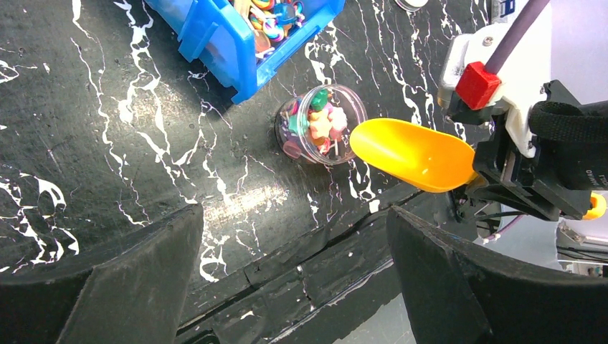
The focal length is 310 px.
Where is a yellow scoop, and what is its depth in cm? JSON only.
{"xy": [416, 153], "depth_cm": 32.2}
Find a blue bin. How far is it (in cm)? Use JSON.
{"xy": [211, 29], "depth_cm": 22.2}
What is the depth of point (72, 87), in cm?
25.6
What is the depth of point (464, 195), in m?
0.517
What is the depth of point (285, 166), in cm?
35.7
